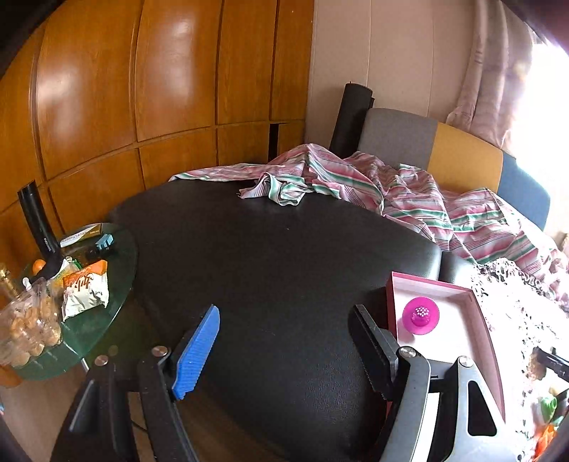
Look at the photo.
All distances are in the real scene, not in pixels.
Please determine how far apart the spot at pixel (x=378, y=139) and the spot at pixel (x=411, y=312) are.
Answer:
0.955 meters.
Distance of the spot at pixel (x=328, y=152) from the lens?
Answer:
0.740 meters.
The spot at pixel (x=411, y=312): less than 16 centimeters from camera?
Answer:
No.
